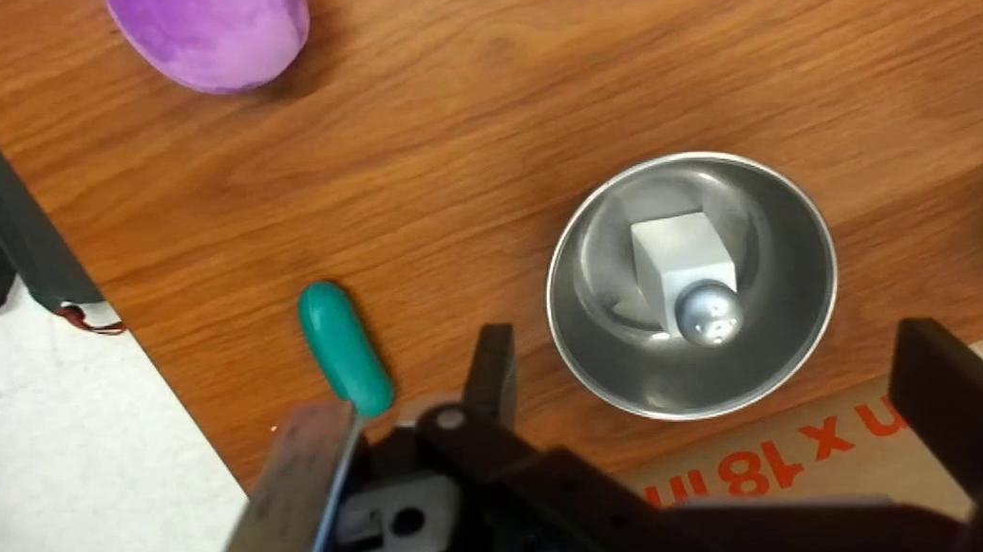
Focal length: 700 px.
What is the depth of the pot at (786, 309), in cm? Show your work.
Actual size ~ 12.2 cm
Opposite edges: (691, 153), (691, 420)
Size in pixels = 420 - 153 = 267 px
Distance = focal length * actual size / size in pixels = 700 * 12.2 / 267 = 32.0 cm
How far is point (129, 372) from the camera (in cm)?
113.1
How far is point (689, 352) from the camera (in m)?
0.34
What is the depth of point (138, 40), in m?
0.23
